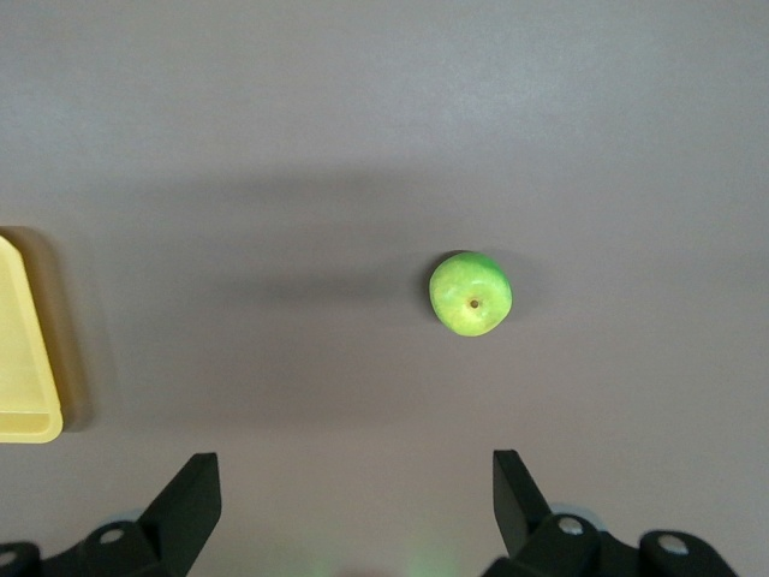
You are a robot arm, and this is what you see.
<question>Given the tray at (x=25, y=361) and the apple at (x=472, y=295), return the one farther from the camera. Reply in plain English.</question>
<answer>Out of the tray at (x=25, y=361) and the apple at (x=472, y=295), the one further from the camera is the tray.</answer>
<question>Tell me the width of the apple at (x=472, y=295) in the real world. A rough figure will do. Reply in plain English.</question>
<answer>The real width of the apple at (x=472, y=295) is roughly 0.08 meters.</answer>
